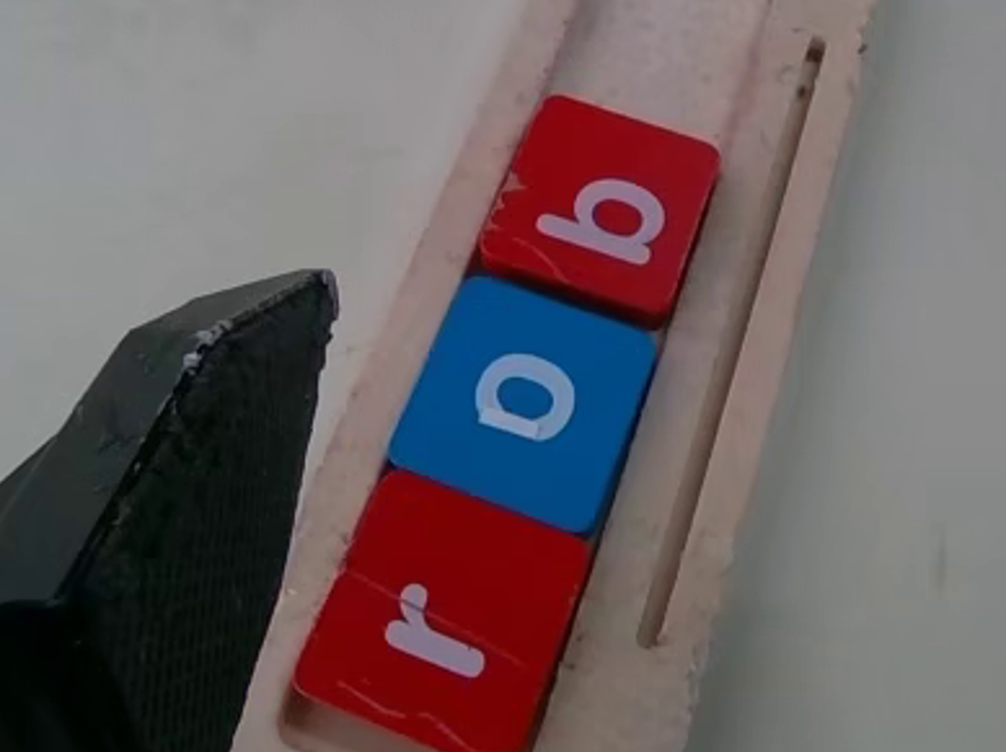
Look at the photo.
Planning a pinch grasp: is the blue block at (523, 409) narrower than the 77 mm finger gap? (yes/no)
yes
